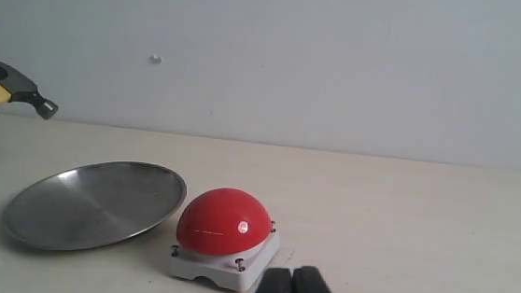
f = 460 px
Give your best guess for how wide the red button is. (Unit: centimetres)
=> Approximately 8.8 centimeters.
